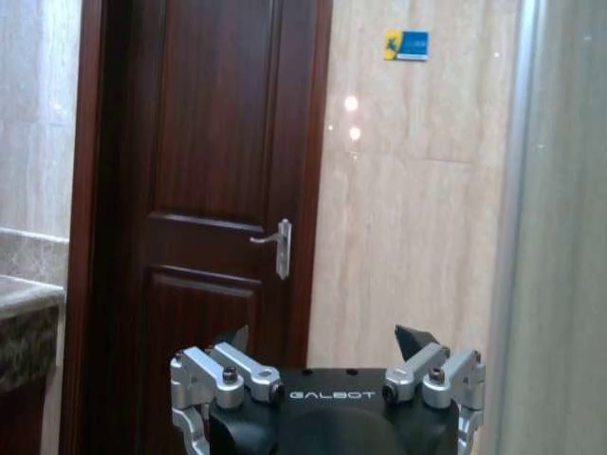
Which is nearest the camera out of the point at (448, 326) and the point at (67, 140)?
The point at (448, 326).

At what distance from the camera does the point at (137, 371) appear? Report lengths in cm. A rough figure will do. Write numbers in words.
One hundred eleven centimetres.

closer one? the point at (119, 391) / the point at (358, 96)
The point at (358, 96).

What's the z-distance of the point at (222, 169) from the camera? Report lengths in cm. A rough figure will do. Write numbers in words.
One hundred six centimetres.

Not the pixel distance, the real one: how far is the point at (448, 326) from the point at (259, 210)? Report lengths in cm. A rough figure will do. Write numbers in words.
Sixty-three centimetres.

Looking at this photo, what's the depth of the point at (259, 210)? Report lengths in cm. A rough figure will do. Write numbers in words.
One hundred four centimetres.

Say how far the point at (67, 140) is from the point at (119, 391). Report lengths in cm. A rough figure will do. Write numbers in words.
Sixty-eight centimetres.

